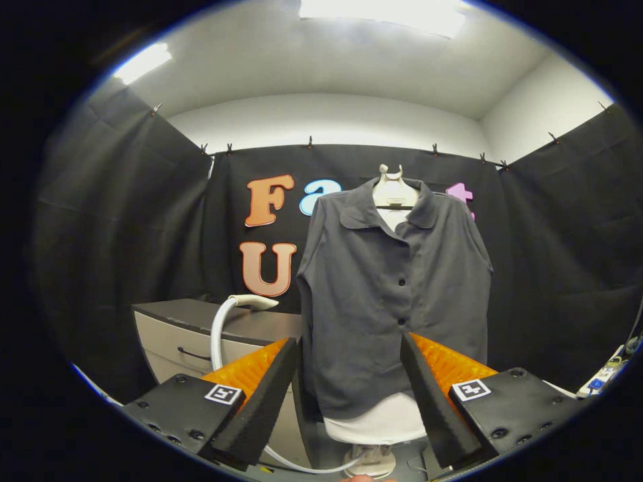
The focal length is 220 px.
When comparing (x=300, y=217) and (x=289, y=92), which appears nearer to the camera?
(x=300, y=217)

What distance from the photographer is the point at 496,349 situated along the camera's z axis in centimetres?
80.1

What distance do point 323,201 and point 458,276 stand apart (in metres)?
0.39

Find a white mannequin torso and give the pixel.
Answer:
(377, 422)

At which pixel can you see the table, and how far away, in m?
(184, 314), 0.523 m

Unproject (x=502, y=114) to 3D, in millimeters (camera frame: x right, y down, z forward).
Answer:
(1994, -1773, 1430)

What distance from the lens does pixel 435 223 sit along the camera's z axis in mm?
472

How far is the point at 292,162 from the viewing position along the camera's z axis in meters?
1.25

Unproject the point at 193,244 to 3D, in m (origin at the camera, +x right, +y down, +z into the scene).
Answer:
(-0.748, 0.011, 1.118)

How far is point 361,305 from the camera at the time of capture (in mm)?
434

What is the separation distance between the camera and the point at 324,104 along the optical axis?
1.95m

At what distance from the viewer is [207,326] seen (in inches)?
18.39

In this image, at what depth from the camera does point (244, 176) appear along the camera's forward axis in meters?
1.25

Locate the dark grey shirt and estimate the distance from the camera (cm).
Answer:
[394, 294], 42.9 cm

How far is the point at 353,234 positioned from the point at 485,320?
0.40m

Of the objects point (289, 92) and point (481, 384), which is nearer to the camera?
point (481, 384)

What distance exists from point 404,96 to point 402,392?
2.95m

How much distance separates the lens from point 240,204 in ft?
3.95

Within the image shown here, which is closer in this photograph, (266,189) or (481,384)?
(481,384)

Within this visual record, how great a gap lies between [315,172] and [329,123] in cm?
110.1
